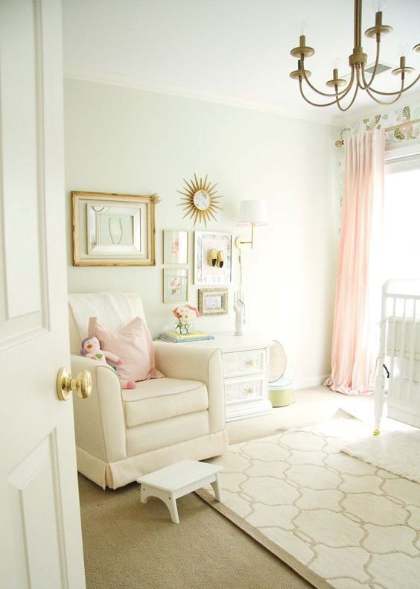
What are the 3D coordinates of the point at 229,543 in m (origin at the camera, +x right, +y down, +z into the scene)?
(0.08, 1.05, 2.00)

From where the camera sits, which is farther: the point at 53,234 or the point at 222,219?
the point at 222,219

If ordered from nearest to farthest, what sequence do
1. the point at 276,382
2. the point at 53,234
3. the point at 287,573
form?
the point at 53,234 → the point at 287,573 → the point at 276,382

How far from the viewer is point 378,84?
371cm

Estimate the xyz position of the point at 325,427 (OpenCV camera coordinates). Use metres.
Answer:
(0.82, 0.95, 3.38)

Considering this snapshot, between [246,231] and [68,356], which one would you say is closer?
[68,356]

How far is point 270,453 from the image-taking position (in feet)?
9.61

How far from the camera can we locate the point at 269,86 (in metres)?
3.64

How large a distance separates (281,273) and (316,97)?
4.95 ft

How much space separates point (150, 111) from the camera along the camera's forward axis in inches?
140

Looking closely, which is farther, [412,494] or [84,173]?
[84,173]

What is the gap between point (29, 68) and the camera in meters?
0.82

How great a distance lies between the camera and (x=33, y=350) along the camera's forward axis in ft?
2.67

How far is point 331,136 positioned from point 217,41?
6.60 ft

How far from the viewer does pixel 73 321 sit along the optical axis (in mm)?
2949

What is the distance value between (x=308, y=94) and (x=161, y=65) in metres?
1.23

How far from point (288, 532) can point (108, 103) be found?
2.93m

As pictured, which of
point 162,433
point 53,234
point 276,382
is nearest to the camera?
point 53,234

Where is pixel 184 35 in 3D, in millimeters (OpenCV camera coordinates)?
(-151, -1527, 2785)

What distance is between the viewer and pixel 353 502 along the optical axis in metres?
2.34

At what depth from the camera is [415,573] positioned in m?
1.80

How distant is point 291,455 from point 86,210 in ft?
6.95

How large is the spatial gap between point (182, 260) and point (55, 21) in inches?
113
